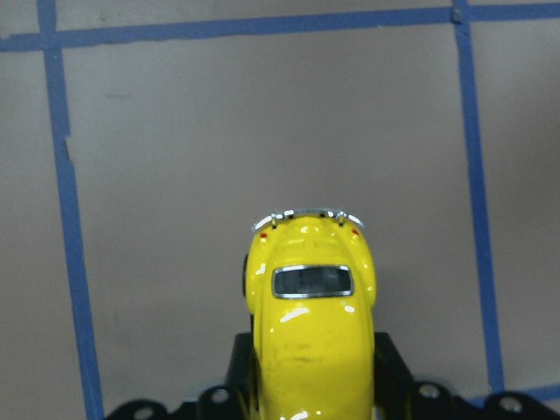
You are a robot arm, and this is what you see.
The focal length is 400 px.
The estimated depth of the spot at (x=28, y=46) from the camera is 22 centimetres.
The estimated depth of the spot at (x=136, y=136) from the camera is 23 centimetres.
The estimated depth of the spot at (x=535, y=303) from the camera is 25 centimetres.
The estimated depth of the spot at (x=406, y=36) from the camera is 24 centimetres.
